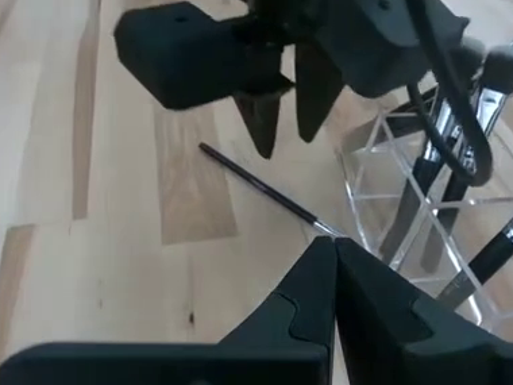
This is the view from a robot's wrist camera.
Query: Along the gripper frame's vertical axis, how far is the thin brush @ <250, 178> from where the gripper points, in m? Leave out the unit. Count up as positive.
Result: -0.052
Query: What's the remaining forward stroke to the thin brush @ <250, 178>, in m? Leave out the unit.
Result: 0.187
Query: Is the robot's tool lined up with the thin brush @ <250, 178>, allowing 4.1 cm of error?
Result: Nope
